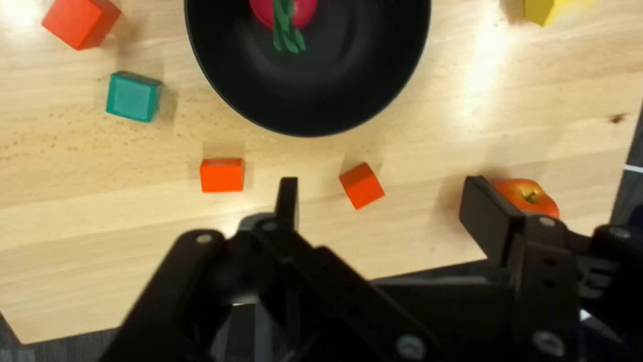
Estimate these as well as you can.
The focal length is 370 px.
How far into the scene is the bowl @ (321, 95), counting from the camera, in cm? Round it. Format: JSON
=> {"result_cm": 33}
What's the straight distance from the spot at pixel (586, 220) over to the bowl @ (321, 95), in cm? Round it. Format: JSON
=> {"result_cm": 38}
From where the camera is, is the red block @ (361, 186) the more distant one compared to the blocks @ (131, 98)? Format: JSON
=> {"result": true}
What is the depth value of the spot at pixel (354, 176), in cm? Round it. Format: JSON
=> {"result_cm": 37}
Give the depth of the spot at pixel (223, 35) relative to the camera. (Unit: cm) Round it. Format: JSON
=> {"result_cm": 28}
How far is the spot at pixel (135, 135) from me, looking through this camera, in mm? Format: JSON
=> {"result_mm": 334}
